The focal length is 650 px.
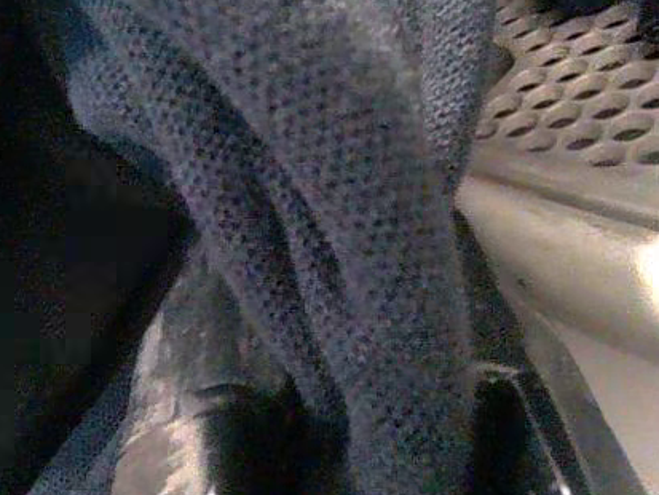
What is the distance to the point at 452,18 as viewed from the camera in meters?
0.068

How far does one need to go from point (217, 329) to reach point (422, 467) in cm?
2.2

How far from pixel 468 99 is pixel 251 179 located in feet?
0.092

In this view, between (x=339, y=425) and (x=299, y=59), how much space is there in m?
0.032

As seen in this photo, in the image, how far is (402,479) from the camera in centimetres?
5.6

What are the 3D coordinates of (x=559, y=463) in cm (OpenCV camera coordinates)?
(1.9, 1.8, 5.6)

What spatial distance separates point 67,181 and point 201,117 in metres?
0.027

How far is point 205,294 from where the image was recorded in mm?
63

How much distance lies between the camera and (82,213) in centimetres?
7.6

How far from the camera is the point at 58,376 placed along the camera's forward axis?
0.279 feet

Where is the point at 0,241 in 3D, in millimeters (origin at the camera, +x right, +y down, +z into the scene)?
(-38, -1, 71)

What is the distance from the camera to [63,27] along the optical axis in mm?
57

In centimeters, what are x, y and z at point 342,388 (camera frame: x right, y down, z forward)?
(0.1, 1.2, 5.6)

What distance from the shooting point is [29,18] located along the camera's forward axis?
0.192ft

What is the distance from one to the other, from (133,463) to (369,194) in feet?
0.099

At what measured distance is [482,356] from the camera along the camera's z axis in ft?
0.199

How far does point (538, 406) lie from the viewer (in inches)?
2.27

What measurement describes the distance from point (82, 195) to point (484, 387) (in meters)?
0.050
